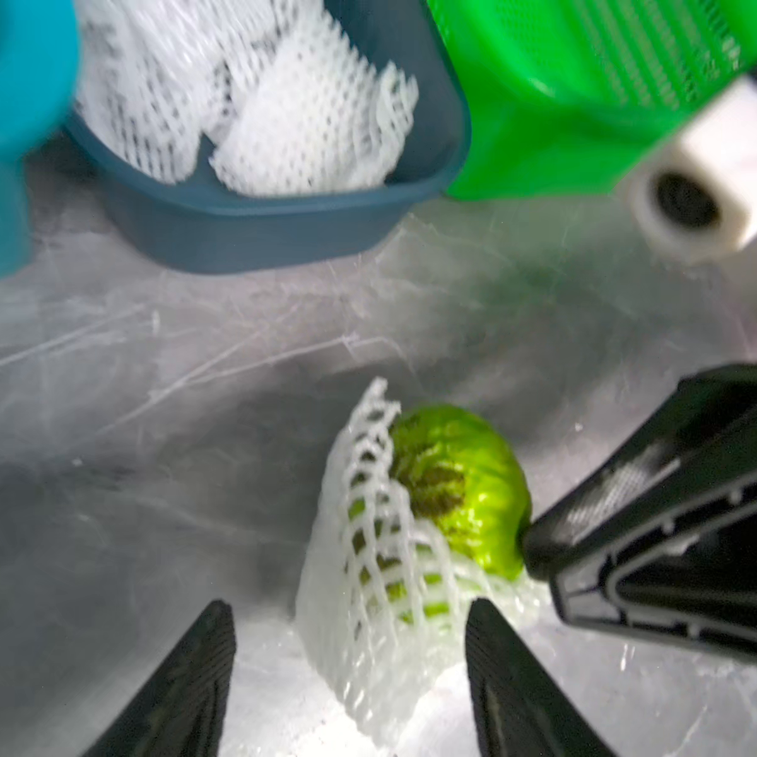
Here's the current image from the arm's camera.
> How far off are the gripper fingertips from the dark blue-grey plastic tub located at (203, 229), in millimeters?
126mm.
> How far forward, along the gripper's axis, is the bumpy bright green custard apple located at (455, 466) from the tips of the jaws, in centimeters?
4.5cm.
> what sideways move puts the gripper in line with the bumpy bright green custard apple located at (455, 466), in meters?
Right: 0.031m.
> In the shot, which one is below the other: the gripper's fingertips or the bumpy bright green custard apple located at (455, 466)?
The gripper's fingertips.
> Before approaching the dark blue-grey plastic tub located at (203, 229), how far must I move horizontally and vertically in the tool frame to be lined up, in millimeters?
Left: 54mm and up: 65mm.
